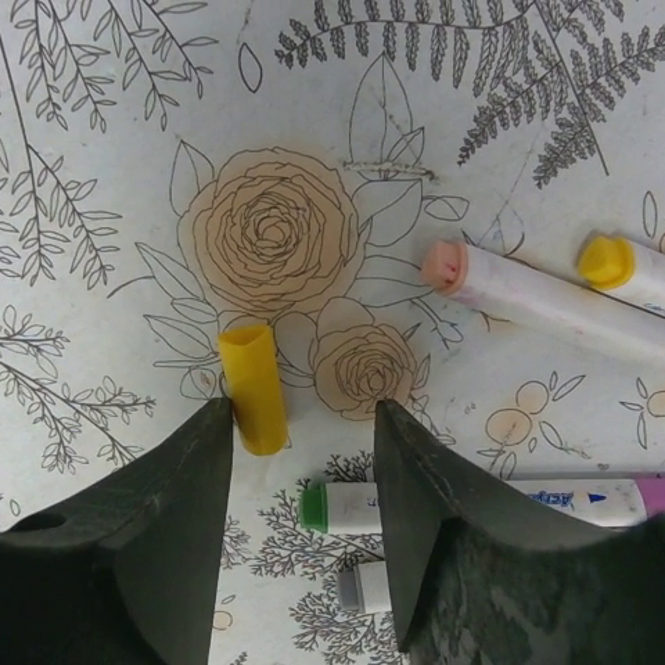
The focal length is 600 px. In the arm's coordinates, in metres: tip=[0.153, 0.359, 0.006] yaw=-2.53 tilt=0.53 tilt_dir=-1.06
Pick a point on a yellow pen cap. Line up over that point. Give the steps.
Yellow pen cap: at (252, 387)
Where the gripper would land: (301, 401)
Offset right in the picture: about -0.012 m
Offset up in the picture: about 0.007 m
Picture right, in the arm's axes = (cos(yaw), sin(yaw)) = (cos(-2.53), sin(-2.53)) = (-0.819, -0.574)
Picture up, in the arm's axes = (-sin(yaw), cos(yaw)) = (0.574, -0.819)
Move = offset right * picture right + offset up * picture up = -0.012 * (-0.819, -0.574) + 0.007 * (0.574, -0.819) = (0.014, 0.001) m
Goal = tip + move = (0.153, 0.359) + (0.014, 0.001) = (0.167, 0.360) m
Distance to move = sqrt(0.014^2 + 0.001^2) = 0.014 m
Lined up already (within 0.02 m)? 0.014 < 0.02, so yes
